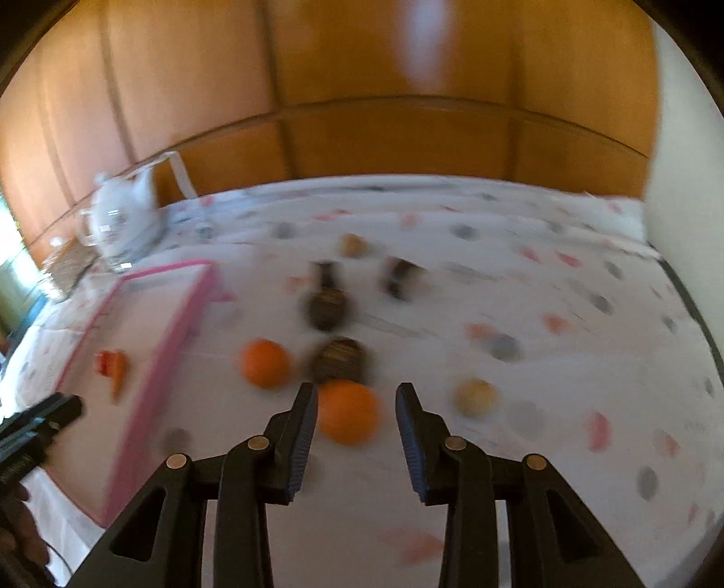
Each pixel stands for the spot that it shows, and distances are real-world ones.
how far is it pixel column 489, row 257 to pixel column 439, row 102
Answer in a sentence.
As the crow flies, pixel column 489, row 257 to pixel column 439, row 102 is 10.4 inches.

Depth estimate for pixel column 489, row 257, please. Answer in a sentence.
From the viewpoint of this photo, pixel column 489, row 257 is 11.4 inches away.

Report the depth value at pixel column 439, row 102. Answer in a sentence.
Pixel column 439, row 102 appears at a camera distance of 12.8 inches.

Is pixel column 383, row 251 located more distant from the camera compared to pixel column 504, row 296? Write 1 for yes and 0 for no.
1

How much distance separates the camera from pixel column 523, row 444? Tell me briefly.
Pixel column 523, row 444 is at a depth of 5.9 inches.

